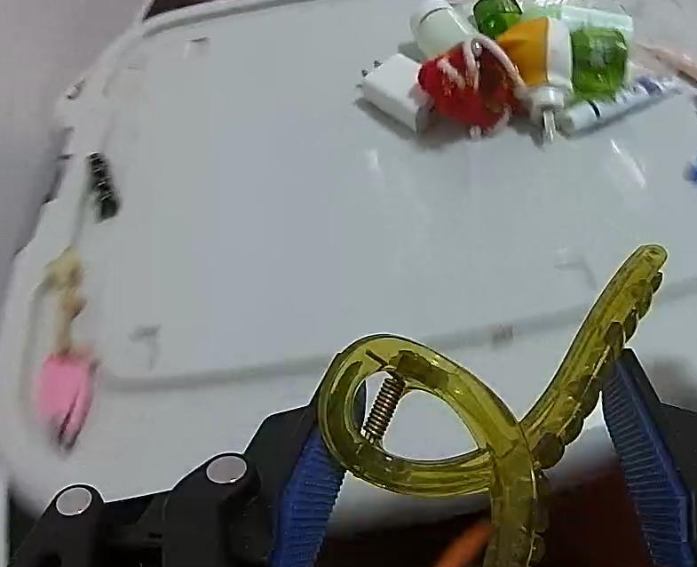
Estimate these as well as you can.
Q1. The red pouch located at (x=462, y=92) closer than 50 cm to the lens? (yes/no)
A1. Yes

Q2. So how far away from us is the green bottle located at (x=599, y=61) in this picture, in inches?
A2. 12.0 in

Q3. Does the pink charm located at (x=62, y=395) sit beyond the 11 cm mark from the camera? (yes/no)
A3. Yes

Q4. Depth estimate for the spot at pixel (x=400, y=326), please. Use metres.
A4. 0.257 m

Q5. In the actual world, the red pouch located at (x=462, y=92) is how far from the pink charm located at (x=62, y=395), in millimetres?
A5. 279 mm

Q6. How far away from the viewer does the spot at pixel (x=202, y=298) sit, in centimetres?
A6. 28.1 cm

